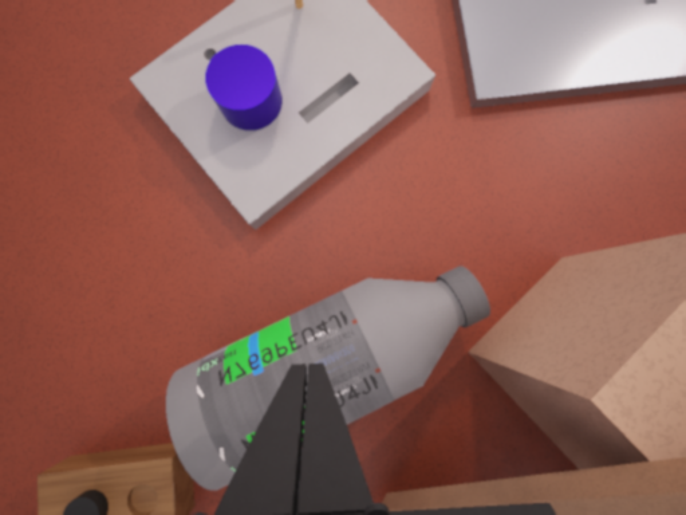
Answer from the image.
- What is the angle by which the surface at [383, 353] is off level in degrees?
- 6 degrees
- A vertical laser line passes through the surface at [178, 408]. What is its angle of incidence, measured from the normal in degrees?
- 29 degrees
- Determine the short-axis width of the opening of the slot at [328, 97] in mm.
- 9 mm
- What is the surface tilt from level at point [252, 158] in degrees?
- 0 degrees
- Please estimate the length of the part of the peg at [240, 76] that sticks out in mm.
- 24 mm
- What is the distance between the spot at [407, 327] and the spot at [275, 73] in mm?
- 151 mm
